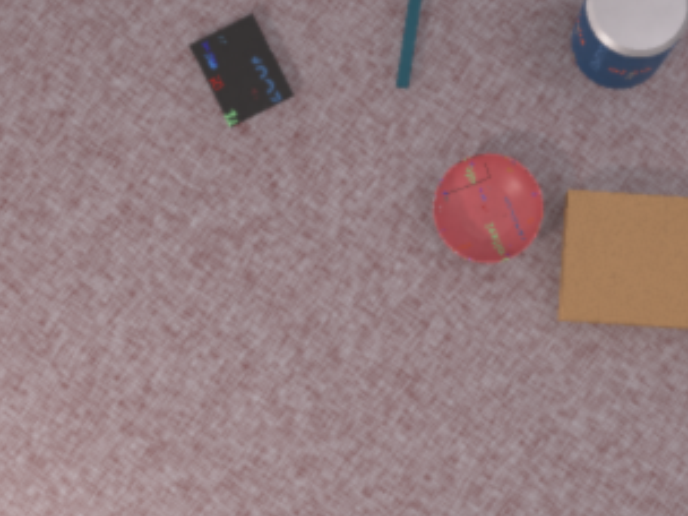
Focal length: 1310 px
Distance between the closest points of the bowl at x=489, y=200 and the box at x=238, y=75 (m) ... 0.13
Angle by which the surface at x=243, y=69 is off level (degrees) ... 0
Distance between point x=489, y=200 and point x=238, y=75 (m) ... 0.22
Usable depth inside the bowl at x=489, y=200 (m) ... 0.02
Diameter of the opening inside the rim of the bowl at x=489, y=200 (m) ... 0.08
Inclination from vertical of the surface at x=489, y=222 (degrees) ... 90
